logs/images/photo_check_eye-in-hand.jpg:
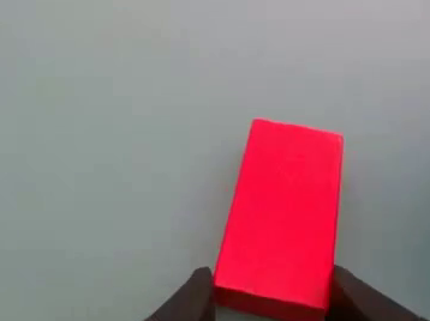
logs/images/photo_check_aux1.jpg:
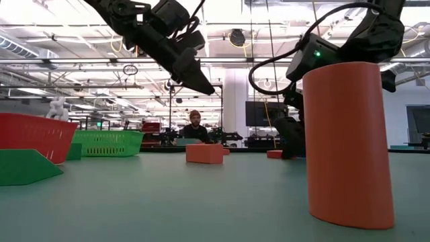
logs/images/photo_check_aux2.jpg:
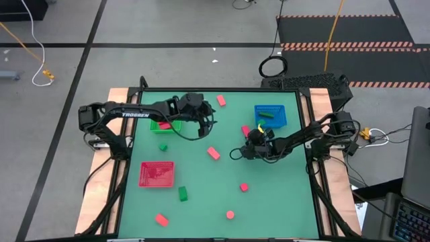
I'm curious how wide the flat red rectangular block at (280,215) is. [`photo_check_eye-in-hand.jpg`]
Best guess: 0.031 m.
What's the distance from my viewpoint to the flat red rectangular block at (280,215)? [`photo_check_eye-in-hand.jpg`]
Estimated at 0.115 m.
